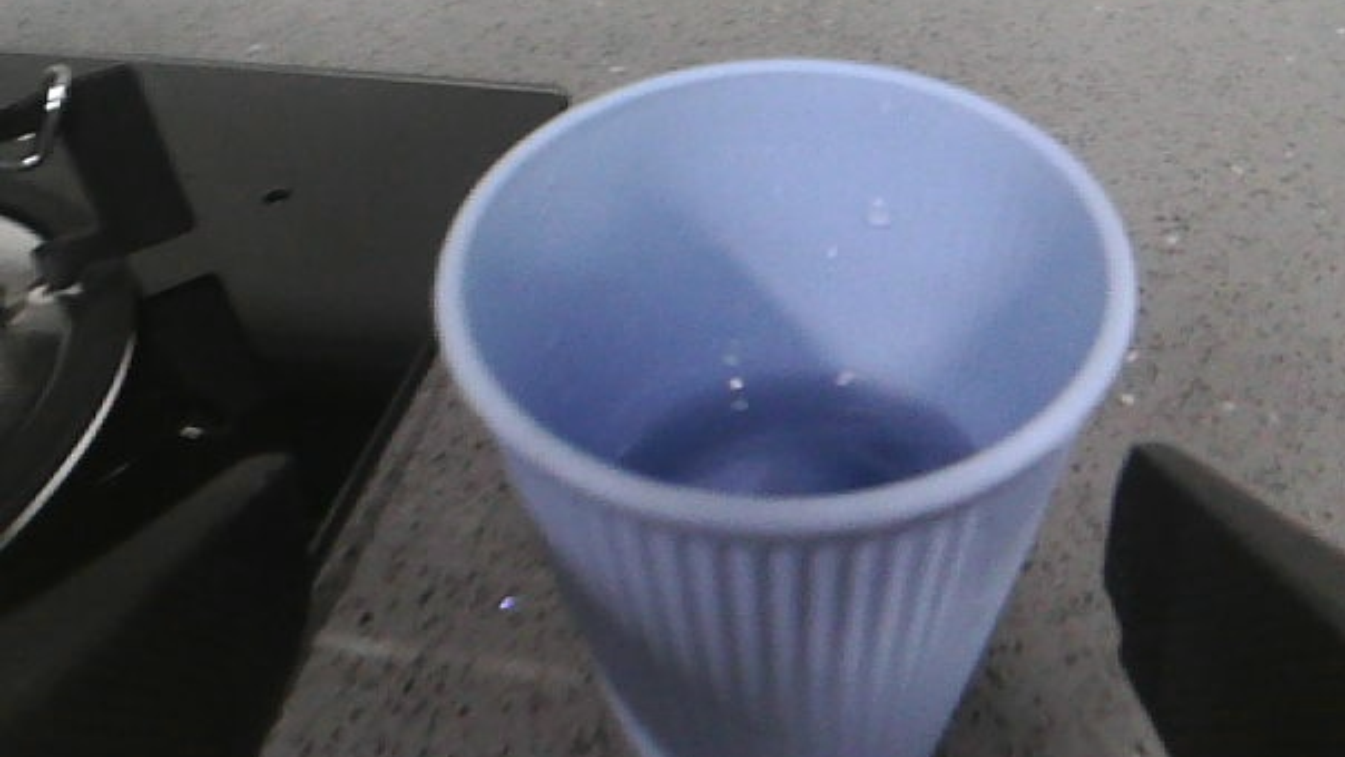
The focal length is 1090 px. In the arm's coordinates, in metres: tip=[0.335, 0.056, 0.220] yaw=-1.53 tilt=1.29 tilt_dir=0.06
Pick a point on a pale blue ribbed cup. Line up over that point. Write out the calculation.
Pale blue ribbed cup: at (753, 228)
Where the gripper would land: (746, 688)
Gap right in the picture ≈ 0.005 m
Gap up in the picture ≈ 0.053 m
Picture right, in the arm's axes = (cos(yaw), sin(yaw)) = (cos(-1.53), sin(-1.53)) = (0.041, -0.999)
Picture up, in the arm's axes = (-sin(yaw), cos(yaw)) = (0.999, 0.041)
Move = gap right × picture right + gap up × picture up = 0.005 × (0.041, -0.999) + 0.053 × (0.999, 0.041) = (0.053, -0.003) m
New position = tip + move = (0.335, 0.056) + (0.053, -0.003) = (0.388, 0.053) m
Distance to move = √(0.053² + (-0.003)²) = 0.053 m
Lined up before the move (within 0.02 m)? 0.053 ≥ 0.02, so no
